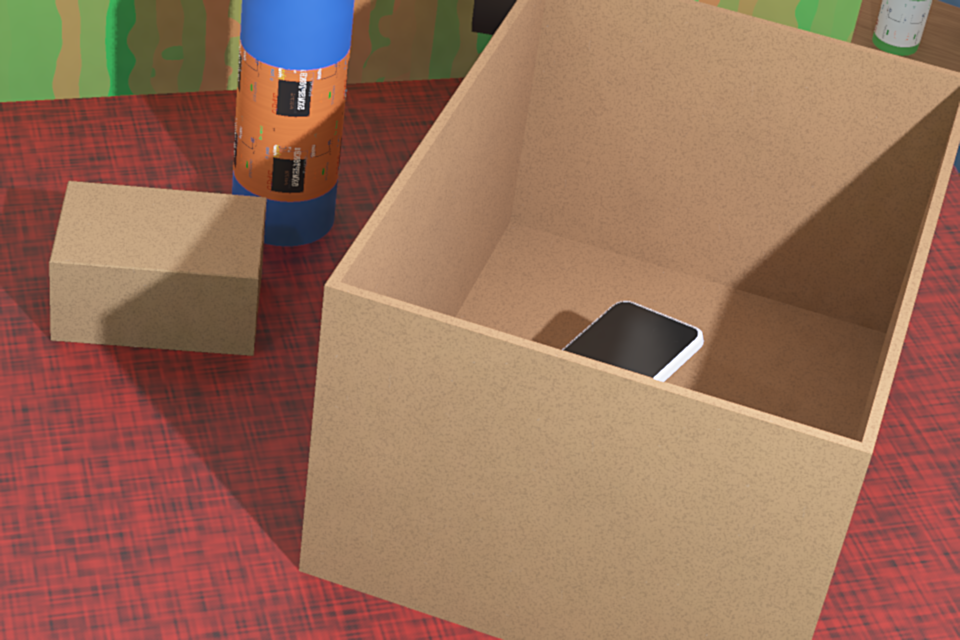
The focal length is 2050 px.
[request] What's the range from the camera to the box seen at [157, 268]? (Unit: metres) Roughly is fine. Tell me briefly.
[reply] From where the picture was taken, the box seen at [157, 268] is about 1.3m away.
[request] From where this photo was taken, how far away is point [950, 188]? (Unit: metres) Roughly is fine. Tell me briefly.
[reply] The distance from the camera to point [950, 188] is 1.6m.
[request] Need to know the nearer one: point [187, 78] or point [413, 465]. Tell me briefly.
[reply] Between point [187, 78] and point [413, 465], the one more in the foreground is point [413, 465].
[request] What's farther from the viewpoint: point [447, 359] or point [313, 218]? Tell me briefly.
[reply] When point [447, 359] and point [313, 218] are compared by camera distance, the farther is point [313, 218].
